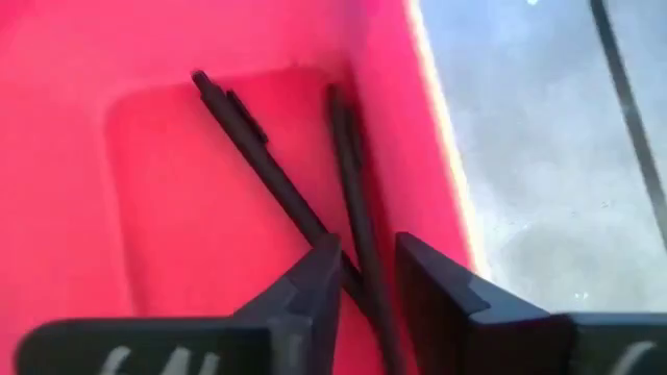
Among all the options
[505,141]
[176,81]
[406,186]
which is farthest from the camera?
[505,141]

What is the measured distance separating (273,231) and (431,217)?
7.5 cm

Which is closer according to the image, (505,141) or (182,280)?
(182,280)

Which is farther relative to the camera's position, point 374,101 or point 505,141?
point 505,141

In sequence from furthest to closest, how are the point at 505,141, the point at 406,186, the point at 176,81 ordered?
the point at 505,141
the point at 176,81
the point at 406,186

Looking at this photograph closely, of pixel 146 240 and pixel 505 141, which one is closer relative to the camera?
pixel 146 240

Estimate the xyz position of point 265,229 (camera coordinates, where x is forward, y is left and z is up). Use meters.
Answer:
(0.156, 0.035, -0.019)

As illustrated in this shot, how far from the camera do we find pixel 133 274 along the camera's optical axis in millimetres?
141

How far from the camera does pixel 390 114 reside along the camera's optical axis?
0.132 m

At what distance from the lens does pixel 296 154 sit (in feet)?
0.524

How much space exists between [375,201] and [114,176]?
0.115 m

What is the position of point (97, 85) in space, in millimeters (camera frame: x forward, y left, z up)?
(146, 106, 44)

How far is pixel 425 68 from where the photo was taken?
0.349ft

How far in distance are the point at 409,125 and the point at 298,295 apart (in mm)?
77

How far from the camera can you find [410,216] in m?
0.133

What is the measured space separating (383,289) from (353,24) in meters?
0.113

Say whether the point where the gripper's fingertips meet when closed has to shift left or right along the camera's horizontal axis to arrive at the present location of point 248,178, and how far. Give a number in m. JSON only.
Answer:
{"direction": "left", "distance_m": 0.053}

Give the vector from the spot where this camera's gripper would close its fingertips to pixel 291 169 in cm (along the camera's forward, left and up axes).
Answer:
(4.9, 3.4, 2.7)

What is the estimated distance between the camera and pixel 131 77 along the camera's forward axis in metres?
0.150

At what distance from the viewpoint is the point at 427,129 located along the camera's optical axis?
4.28 inches

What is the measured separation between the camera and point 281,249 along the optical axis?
0.156 metres

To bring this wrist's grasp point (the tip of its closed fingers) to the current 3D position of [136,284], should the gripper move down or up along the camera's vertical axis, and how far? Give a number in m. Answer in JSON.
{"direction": "down", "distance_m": 0.022}

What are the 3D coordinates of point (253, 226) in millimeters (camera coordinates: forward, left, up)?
(155, 40, -18)

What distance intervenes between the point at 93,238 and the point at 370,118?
0.126 m

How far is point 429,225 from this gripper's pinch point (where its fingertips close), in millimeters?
23

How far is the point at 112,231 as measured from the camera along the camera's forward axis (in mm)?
141
